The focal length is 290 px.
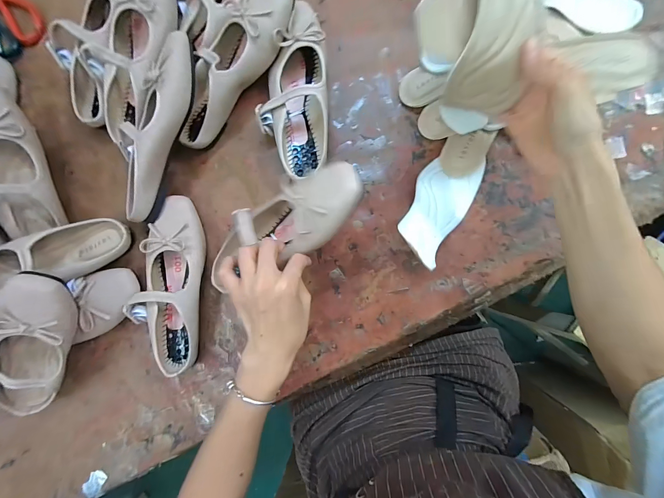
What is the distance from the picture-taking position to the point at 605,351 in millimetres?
288

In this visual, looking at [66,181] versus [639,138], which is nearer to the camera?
[639,138]

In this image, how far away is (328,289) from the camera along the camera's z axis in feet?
1.365

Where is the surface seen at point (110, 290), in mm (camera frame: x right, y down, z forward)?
(-316, 59, 413)

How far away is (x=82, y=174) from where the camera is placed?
1.521 ft

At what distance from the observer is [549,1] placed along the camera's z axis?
38.2 cm

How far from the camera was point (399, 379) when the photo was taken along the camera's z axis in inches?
17.37

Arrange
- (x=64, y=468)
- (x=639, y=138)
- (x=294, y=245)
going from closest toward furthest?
(x=294, y=245)
(x=639, y=138)
(x=64, y=468)

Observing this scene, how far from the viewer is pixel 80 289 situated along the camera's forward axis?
0.400 meters

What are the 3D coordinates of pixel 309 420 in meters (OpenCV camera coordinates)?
(-0.035, 0.272, 0.459)

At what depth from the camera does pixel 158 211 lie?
406 millimetres

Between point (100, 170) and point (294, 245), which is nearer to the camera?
point (294, 245)

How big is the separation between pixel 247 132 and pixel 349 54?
192 mm

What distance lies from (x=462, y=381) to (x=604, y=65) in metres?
0.416

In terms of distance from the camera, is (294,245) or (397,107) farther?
(397,107)

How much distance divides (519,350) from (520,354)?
0.047ft

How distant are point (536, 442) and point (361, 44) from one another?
809mm

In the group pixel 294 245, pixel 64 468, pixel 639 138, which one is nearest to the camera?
pixel 294 245

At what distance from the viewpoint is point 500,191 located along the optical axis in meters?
0.400

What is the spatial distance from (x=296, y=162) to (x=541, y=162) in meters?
0.294

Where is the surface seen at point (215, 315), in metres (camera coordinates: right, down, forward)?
(-0.174, 0.099, 0.434)

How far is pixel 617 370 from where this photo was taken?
28.1 cm

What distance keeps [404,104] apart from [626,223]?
0.951 ft
